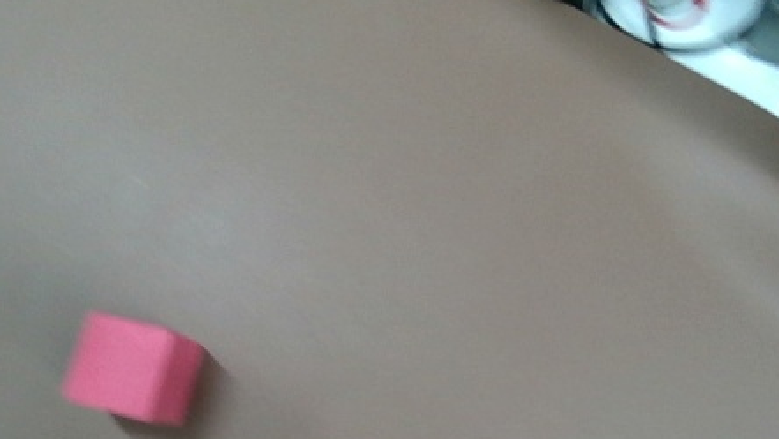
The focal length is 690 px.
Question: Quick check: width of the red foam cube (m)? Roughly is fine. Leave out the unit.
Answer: 0.08

